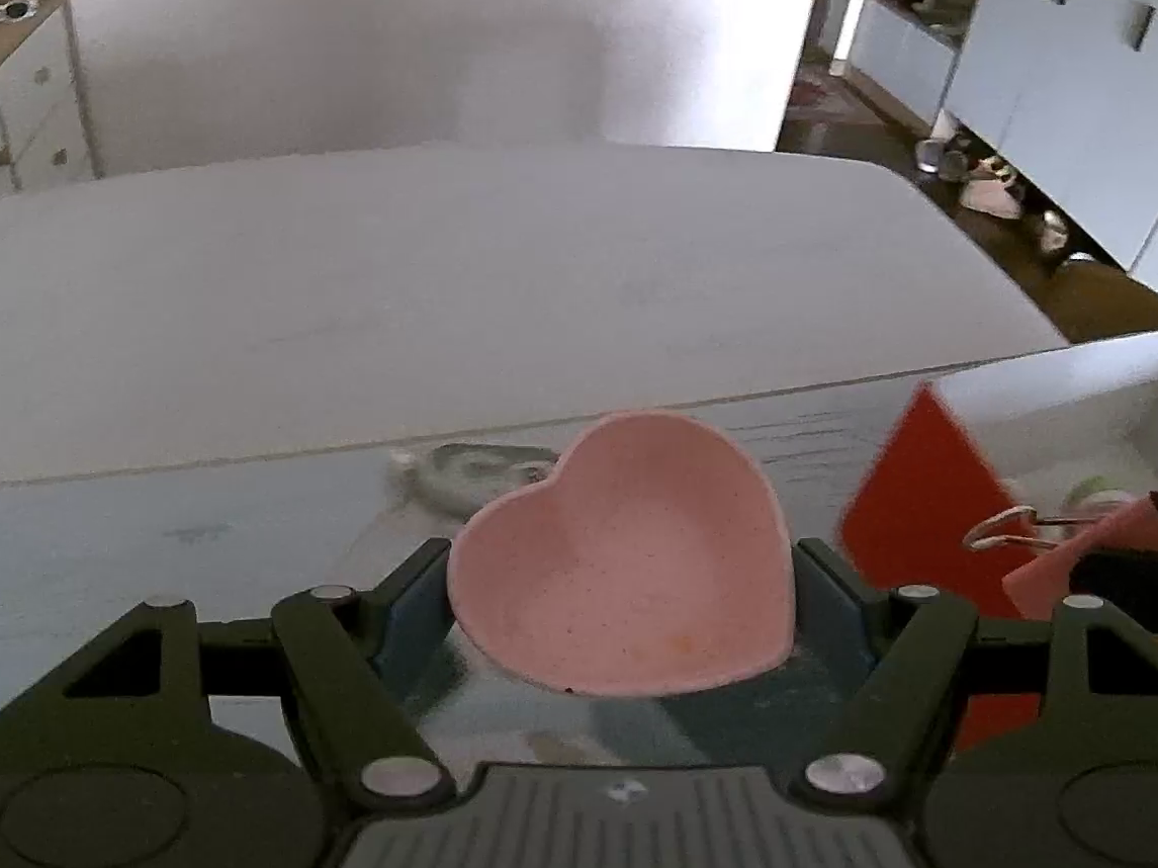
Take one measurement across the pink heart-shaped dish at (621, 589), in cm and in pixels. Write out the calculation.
Physical span ≈ 6.0 cm
Edge pixels: (448, 569), (791, 543)
Span in pixels = √((791 - 448)² + (569 - 543)²) = 344 px
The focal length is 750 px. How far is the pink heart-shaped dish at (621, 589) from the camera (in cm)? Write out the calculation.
Depth = focal length · physical span / span in pixels = 750 · 6.0 / 344 = 13.1 cm
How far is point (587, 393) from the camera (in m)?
0.384
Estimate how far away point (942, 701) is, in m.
0.072
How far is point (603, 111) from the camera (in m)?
1.281
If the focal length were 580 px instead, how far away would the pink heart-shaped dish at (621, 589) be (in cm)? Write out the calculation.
Depth = focal length · physical span / span in pixels = 580 · 6.0 / 344 = 10.1 cm
